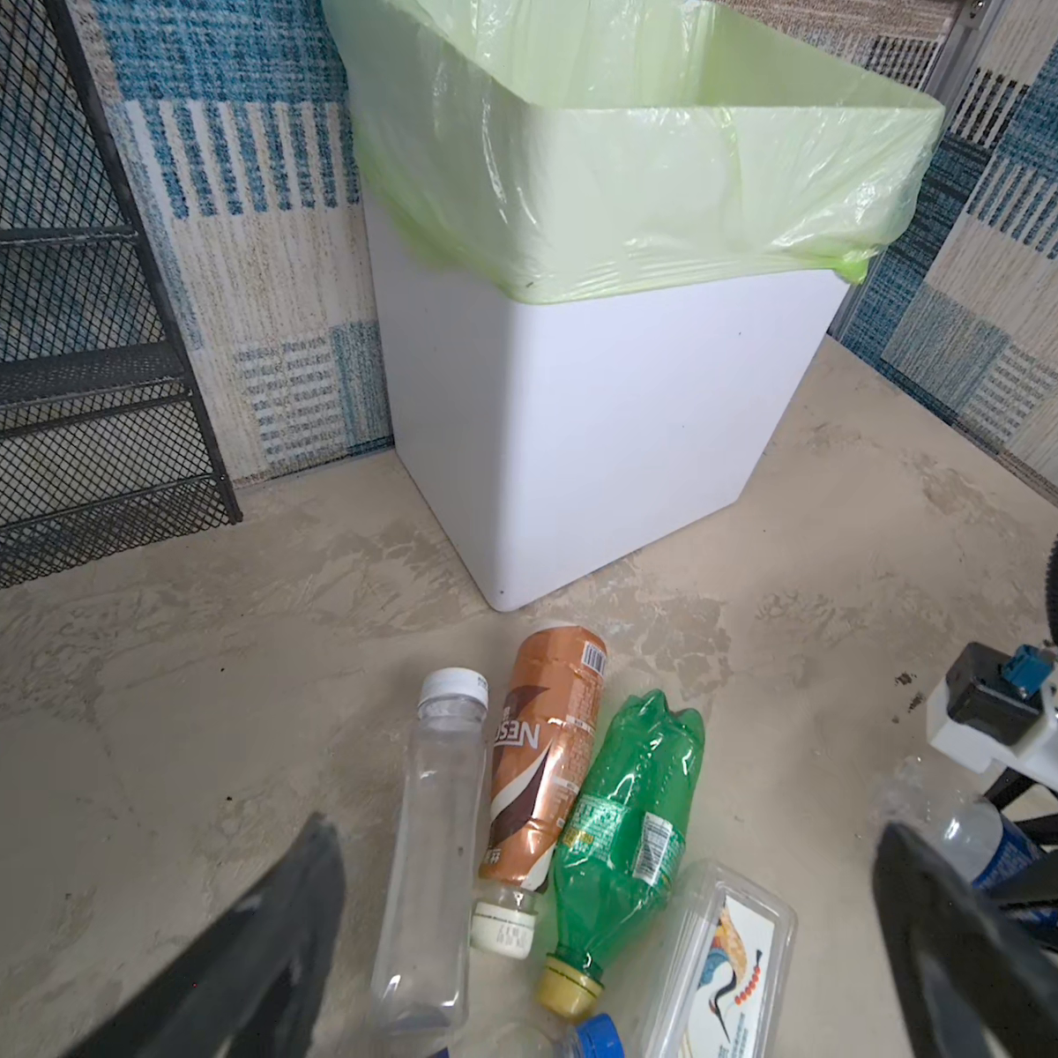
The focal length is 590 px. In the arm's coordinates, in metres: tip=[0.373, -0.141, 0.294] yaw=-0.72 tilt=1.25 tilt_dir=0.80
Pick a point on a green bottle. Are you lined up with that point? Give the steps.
Green bottle: at (626, 831)
Spot straight below the gripper: (509, 1049)
Error right in the image ≈ 0.053 m
Error up in the image ≈ 0.085 m
Image right, in the arm's axes = (cos(yaw), sin(yaw)) = (cos(-0.72), sin(-0.72)) = (0.752, -0.659)
Image up, in the arm's axes = (-sin(yaw), cos(yaw)) = (0.659, 0.752)
Move = error right × image right + error up × image up = 0.053 × (0.752, -0.659) + 0.085 × (0.659, 0.752) = (0.096, 0.029) m
Goal = tip + move = (0.373, -0.141) + (0.096, 0.029) = (0.469, -0.112) m
Distance to move = √(0.096² + 0.029²) = 0.100 m
Lined up (within 0.02 m)? 0.100 ≥ 0.02, so no
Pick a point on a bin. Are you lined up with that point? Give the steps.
Bin: at (644, 178)
Spot straight below the gripper: (509, 1049)
Error right in the image ≈ 0.014 m
Error up in the image ≈ 0.236 m
Image right, in the arm's axes = (cos(yaw), sin(yaw)) = (cos(-0.72), sin(-0.72)) = (0.752, -0.659)
Image up, in the arm's axes = (-sin(yaw), cos(yaw)) = (0.659, 0.752)
Move = error right × image right + error up × image up = 0.014 × (0.752, -0.659) + 0.236 × (0.659, 0.752) = (0.166, 0.168) m
Goal = tip + move = (0.373, -0.141) + (0.166, 0.168) = (0.539, 0.027) m
Distance to move = √(0.166² + 0.168²) = 0.236 m
Lined up (within 0.02 m)? 0.236 ≥ 0.02, so no
